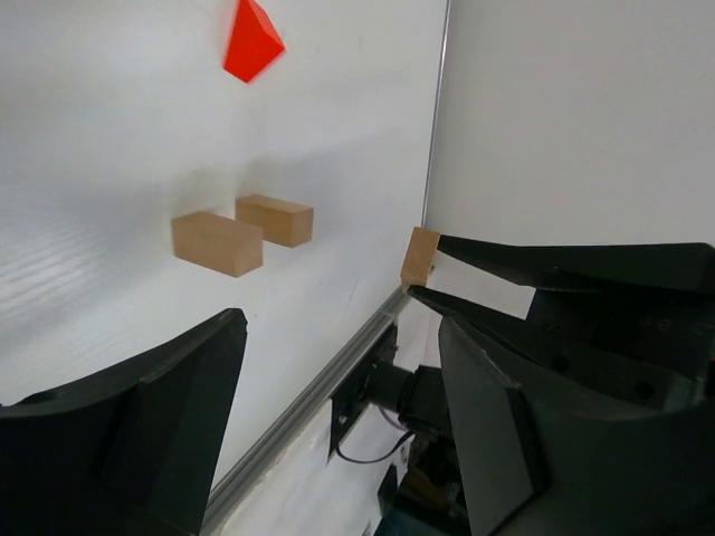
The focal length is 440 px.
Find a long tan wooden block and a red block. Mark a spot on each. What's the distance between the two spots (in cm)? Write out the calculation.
Long tan wooden block: at (221, 245), depth ≈ 24.4 cm
Red block: at (257, 45), depth ≈ 25.8 cm
Gap across the image ≈ 12.0 cm
Depth gap = 25.8 - 24.4 = 1.4 cm
Straight-line distance = sqrt(gap across the image^2 + depth gap^2) = sqrt(12.0^2 + 1.4^2) = 12.1 cm
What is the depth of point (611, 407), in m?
0.070
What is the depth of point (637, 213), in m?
0.632
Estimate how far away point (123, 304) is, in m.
0.243
